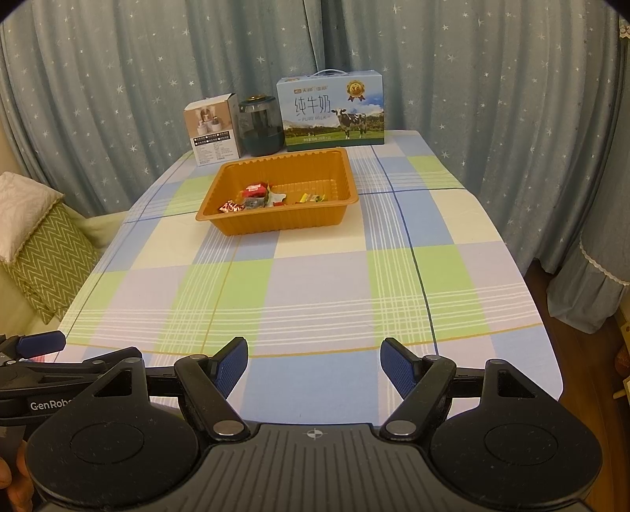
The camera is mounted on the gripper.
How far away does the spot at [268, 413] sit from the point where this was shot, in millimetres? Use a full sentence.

From the lens, the spot at [268, 413] is about 291 mm away.

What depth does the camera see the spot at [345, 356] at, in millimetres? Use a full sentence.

The depth of the spot at [345, 356] is 334 mm.

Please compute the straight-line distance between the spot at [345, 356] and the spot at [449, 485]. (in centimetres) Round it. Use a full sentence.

The spot at [345, 356] and the spot at [449, 485] are 30 cm apart.

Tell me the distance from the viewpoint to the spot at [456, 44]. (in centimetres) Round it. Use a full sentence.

The estimated depth of the spot at [456, 44] from the camera is 66 cm.

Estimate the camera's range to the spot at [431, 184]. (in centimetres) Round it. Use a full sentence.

From where the picture was taken, the spot at [431, 184] is about 58 cm away.

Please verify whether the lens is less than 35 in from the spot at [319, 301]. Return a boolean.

true

